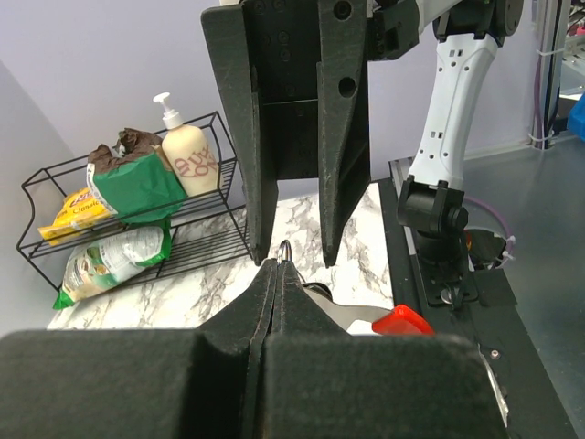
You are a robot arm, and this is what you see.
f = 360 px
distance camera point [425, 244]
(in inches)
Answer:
About 21.6 inches
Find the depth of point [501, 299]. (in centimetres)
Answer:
About 49.2 centimetres
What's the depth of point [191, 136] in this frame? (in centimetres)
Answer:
About 62.8 centimetres
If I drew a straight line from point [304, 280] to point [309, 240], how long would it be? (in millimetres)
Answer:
About 101 millimetres
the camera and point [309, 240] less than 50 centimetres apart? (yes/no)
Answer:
No
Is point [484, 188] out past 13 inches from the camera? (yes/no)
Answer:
Yes
